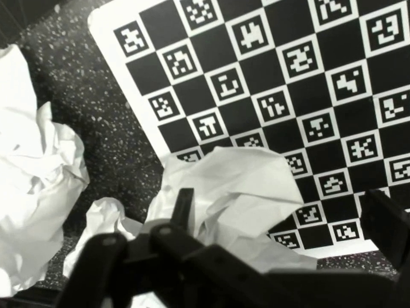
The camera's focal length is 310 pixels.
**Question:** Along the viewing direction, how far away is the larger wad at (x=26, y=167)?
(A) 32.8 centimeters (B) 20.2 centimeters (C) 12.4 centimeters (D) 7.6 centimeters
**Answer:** B

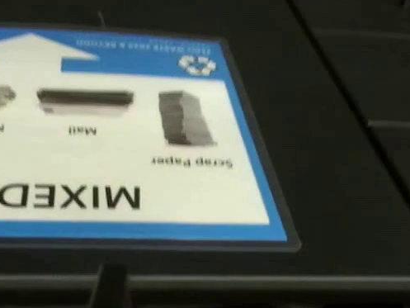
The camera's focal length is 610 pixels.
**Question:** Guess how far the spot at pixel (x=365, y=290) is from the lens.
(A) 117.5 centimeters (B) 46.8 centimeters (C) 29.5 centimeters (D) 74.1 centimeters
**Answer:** C

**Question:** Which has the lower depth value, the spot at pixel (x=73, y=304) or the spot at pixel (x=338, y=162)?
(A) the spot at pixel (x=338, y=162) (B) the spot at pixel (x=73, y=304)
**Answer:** B

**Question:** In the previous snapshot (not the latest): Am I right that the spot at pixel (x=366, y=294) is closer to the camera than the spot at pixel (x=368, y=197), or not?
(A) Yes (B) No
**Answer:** A

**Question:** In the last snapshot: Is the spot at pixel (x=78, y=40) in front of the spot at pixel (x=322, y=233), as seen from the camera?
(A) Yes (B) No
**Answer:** B

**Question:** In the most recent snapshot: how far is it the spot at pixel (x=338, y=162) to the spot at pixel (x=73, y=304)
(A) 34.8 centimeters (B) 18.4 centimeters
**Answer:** B

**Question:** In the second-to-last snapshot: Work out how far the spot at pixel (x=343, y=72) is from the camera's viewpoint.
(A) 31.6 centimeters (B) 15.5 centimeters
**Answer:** B

